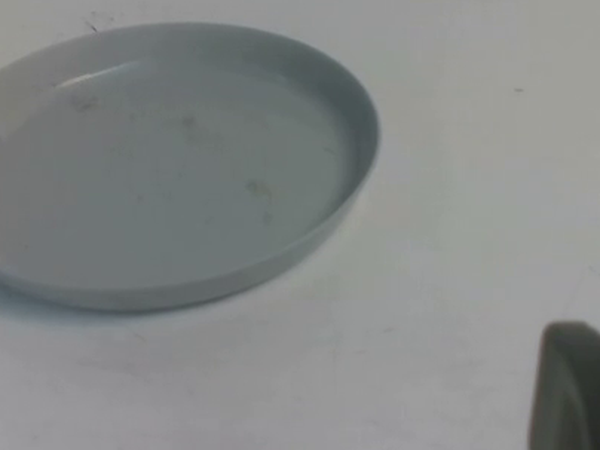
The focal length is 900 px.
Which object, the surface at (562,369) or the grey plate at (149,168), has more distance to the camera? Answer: the grey plate at (149,168)
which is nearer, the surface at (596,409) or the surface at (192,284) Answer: the surface at (596,409)
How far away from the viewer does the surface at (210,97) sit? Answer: 43.6 centimeters
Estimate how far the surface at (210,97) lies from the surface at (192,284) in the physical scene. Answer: 14.3 centimeters
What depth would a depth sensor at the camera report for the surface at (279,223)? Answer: 36.4 centimeters
